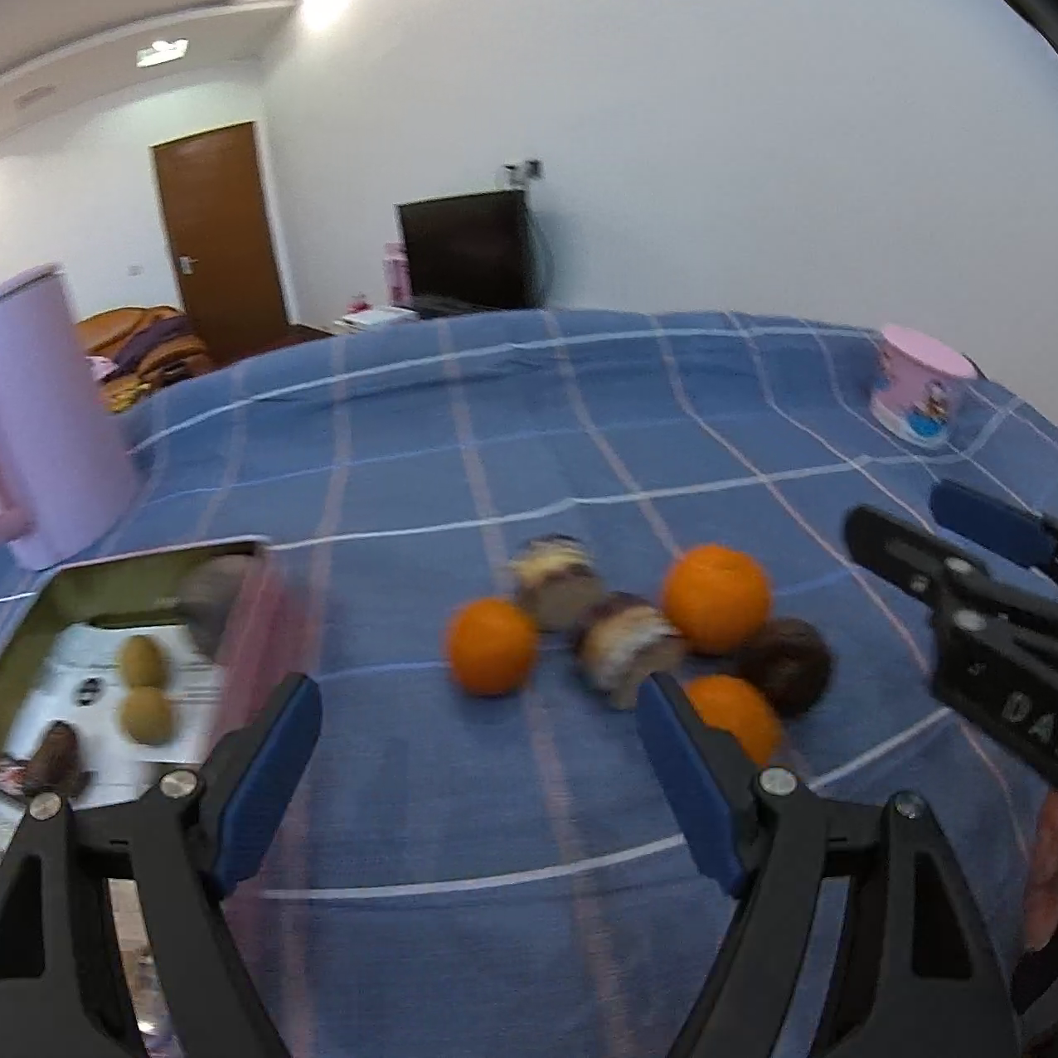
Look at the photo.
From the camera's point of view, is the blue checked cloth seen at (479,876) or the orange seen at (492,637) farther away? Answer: That would be the orange.
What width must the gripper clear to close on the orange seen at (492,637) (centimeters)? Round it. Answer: That'd be about 3 centimeters.
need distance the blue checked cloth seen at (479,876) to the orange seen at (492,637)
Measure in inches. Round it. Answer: About 3 inches, straight-line.
